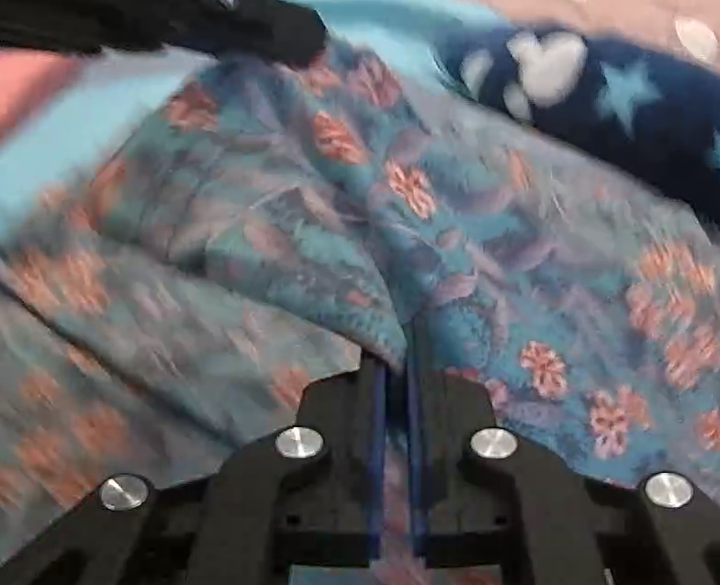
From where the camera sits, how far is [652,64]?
34.6cm

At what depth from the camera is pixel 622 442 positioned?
20.3 centimetres

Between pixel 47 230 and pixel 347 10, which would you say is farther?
pixel 347 10

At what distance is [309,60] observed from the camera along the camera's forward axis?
161 millimetres

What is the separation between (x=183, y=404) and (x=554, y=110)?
0.348 metres

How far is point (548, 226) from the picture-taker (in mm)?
282

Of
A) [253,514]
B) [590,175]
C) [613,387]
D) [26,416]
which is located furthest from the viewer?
[590,175]

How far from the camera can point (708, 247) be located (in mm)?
279

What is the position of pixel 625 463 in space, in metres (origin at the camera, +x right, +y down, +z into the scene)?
(0.101, 0.071, 0.197)

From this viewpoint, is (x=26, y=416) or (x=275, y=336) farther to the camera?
(x=275, y=336)

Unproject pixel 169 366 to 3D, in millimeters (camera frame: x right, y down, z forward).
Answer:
(-73, 31, 210)

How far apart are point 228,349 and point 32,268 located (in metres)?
0.103

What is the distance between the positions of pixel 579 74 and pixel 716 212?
6.00 inches

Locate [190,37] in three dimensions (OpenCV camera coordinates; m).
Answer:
(-0.048, -0.069, 0.141)

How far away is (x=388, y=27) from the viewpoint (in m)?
0.583

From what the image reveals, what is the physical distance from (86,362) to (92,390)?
0.013 m

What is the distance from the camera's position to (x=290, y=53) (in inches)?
6.16

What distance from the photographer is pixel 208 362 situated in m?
0.214

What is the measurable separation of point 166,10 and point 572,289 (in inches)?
8.28

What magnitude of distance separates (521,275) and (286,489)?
0.198m

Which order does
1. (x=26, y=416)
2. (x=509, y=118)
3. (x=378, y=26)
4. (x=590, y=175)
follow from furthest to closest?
(x=378, y=26)
(x=509, y=118)
(x=590, y=175)
(x=26, y=416)

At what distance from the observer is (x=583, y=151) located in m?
0.386

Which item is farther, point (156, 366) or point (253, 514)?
point (156, 366)
